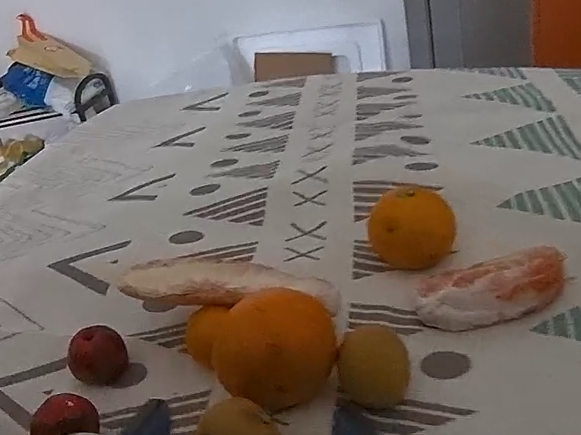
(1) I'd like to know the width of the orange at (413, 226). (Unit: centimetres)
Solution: 3.9 centimetres
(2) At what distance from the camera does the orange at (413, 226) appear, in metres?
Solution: Close to 0.230 metres.
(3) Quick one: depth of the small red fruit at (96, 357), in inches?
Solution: The depth is 8.5 inches.
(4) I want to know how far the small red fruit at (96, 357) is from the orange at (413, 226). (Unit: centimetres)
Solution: It comes to 13.9 centimetres.
